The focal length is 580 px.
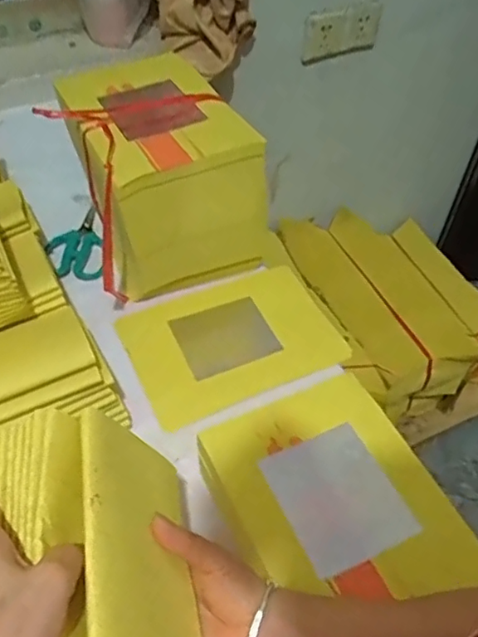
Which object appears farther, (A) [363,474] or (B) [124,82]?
(B) [124,82]

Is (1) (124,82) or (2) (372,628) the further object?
(1) (124,82)

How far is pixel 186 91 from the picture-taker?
0.664 metres

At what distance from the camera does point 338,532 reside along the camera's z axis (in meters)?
0.447

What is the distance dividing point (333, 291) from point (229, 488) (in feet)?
2.999

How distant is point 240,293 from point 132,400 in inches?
7.41

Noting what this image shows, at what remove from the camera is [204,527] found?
0.534 m

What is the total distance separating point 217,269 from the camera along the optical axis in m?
0.694

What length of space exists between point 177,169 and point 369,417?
0.294 m

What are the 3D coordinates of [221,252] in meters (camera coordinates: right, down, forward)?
(-0.020, -0.077, 0.681)

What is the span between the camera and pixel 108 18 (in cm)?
96.7

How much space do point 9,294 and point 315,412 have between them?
0.972 feet

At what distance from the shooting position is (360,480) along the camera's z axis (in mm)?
471

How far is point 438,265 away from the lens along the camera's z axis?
1606 mm

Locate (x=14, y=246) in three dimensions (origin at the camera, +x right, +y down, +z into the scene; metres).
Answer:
(-0.251, -0.080, 0.647)

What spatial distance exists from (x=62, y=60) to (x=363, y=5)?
0.582m

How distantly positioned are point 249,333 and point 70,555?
17.13 inches

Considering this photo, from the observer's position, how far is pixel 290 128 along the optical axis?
4.933 feet

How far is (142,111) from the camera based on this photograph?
0.642 meters

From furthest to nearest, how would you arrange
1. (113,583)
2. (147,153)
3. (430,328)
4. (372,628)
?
(430,328)
(147,153)
(372,628)
(113,583)

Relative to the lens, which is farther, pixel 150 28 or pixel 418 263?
pixel 418 263

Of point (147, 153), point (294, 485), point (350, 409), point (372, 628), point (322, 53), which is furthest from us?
point (322, 53)

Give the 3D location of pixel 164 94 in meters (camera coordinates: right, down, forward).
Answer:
(-0.084, -0.254, 0.661)
